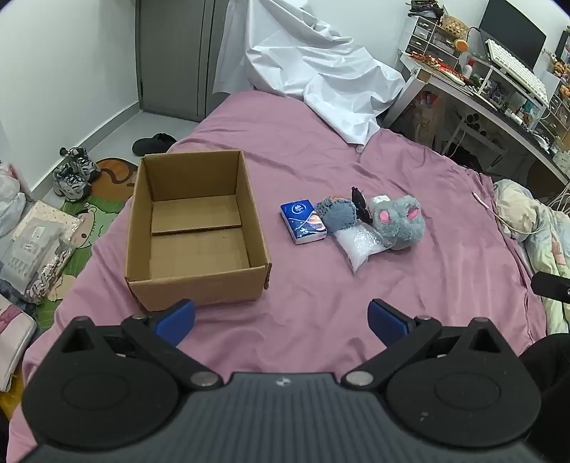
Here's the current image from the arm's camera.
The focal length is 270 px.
What depth does the camera see the spot at pixel (478, 208) at in inches? Leave out the unit.
22.2
Quick check: how far is the spot at pixel (274, 282) from the spot at pixel (478, 208) in inches? Leave out the unit.
23.2
Please compare the spot at pixel (236, 27) and the spot at pixel (274, 282) and say which is nearer to the camera.
spot at pixel (274, 282)
Estimate how far from the lens the spot at pixel (168, 352) is. (Unit: inches) Leave out the unit.
2.7
Please estimate how far the spot at pixel (181, 269) lies from the spot at pixel (246, 294). (Unit: inches) Leave out the unit.
4.0
